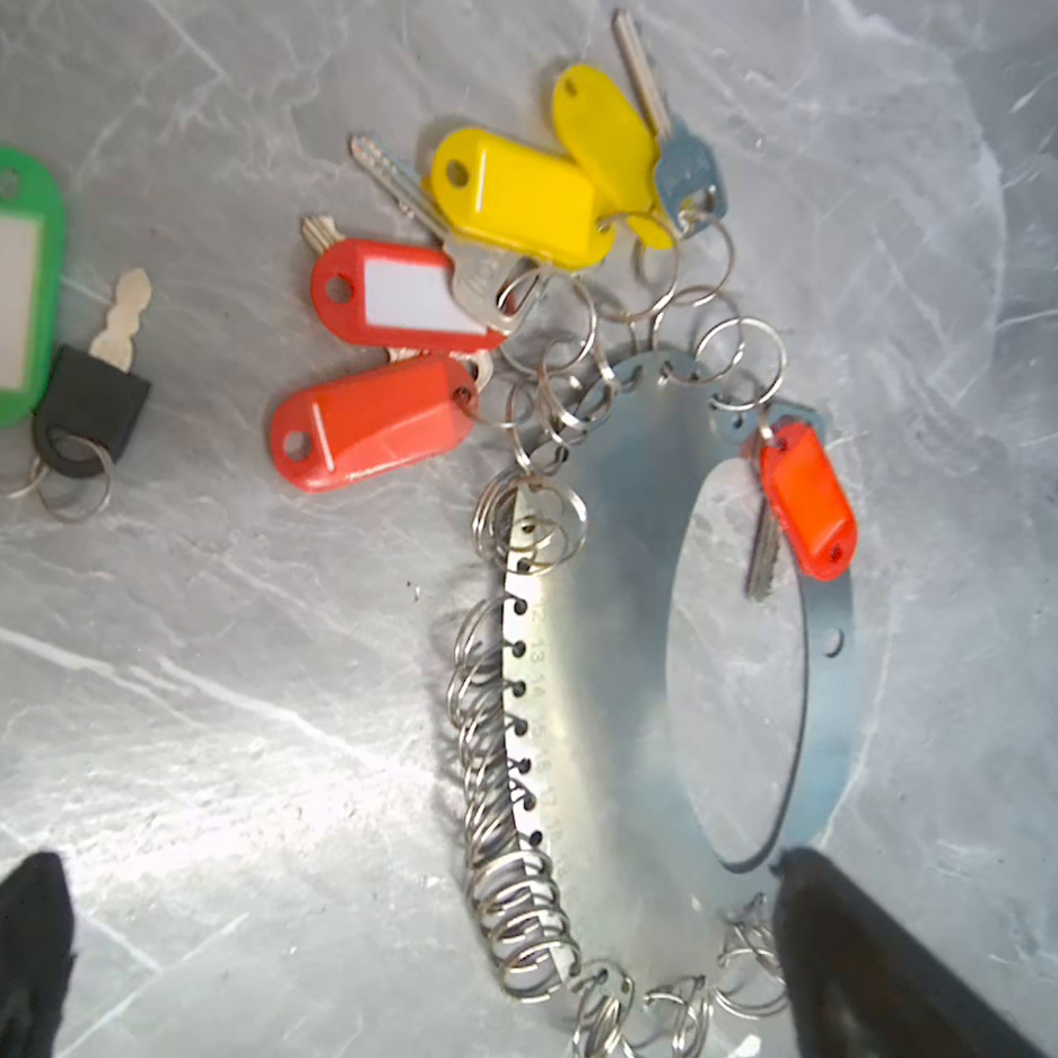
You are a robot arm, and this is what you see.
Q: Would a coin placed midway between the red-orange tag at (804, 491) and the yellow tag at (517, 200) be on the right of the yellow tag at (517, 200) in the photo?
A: Yes.
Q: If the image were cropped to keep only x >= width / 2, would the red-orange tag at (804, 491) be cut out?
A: No.
